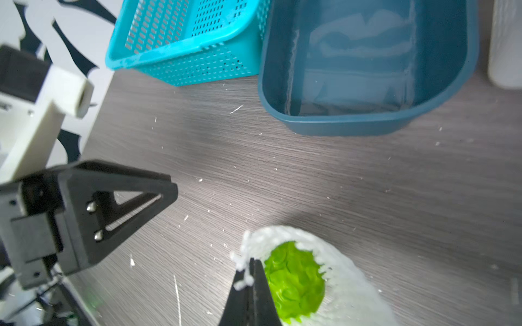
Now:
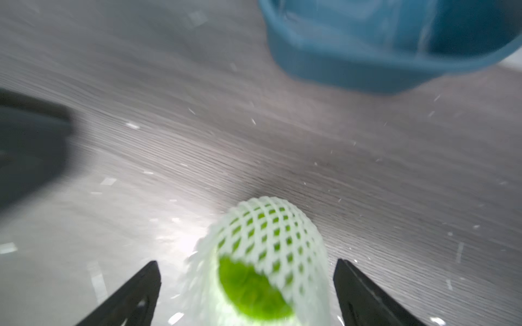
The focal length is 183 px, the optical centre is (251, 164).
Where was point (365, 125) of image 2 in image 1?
[369, 161]
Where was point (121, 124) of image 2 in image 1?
[193, 179]
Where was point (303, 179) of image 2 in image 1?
[318, 211]
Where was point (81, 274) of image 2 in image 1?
[167, 284]
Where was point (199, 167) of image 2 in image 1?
[240, 205]
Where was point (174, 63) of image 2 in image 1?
[224, 136]
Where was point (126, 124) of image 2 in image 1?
[196, 179]
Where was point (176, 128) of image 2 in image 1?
[225, 179]
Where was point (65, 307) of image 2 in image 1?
[157, 309]
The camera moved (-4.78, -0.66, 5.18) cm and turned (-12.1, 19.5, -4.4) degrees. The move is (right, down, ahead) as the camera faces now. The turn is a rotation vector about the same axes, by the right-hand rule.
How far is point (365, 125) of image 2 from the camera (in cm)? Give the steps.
In image 1: (369, 161)
Lens distortion: small
With the camera's turn undone = (369, 161) rotated by (12.1, -19.5, 4.4) degrees = (297, 130)
Disparity in x = 297 - 365 = -68 px
Pixels from centre = 297 - 251 = 46 px
Depth = (focal length * move right - pixels from centre * move ahead) / disparity = (183 * (-4.78) - 46 * 5.18) / (-68) = (-874.74 - 238.28) / (-68) = -1113.02 / (-68) = 16.4 cm
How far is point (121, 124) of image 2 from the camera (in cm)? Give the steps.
In image 1: (193, 179)
Lens distortion: small
With the camera's turn undone = (193, 179) rotated by (12.1, -19.5, 4.4) degrees = (112, 131)
Disparity in x = 112 - 121 = -9 px, too small to triangulate
Estimated depth ~ 18.5 cm
